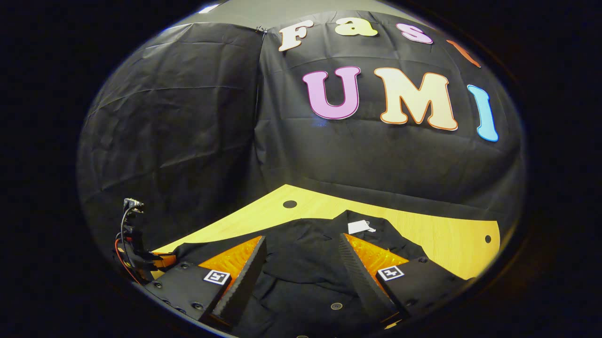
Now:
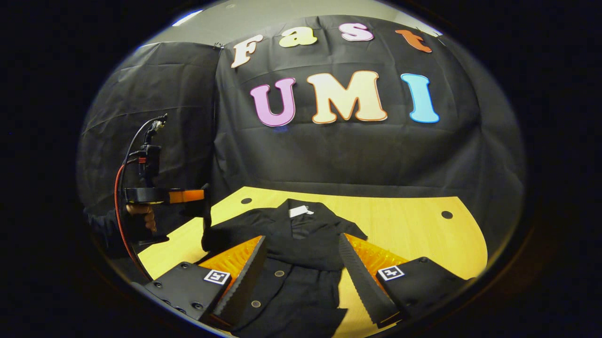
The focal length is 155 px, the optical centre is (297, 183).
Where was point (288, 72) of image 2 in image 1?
[350, 61]
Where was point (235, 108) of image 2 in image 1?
[283, 94]
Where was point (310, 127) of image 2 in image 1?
[374, 126]
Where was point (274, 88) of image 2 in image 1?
[334, 76]
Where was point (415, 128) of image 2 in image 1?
[480, 144]
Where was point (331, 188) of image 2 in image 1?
[384, 197]
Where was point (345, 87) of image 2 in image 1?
[417, 87]
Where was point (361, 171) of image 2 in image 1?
[421, 184]
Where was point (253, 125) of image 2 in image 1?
[303, 115]
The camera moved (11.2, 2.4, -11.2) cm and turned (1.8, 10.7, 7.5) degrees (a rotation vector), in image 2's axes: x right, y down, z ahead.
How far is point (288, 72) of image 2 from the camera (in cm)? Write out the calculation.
In image 1: (350, 61)
Lens distortion: too large to triangulate
Depth ≈ 63.3 cm
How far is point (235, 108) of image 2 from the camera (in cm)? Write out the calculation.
In image 1: (283, 94)
Lens distortion: too large to triangulate
Depth ≈ 83.5 cm
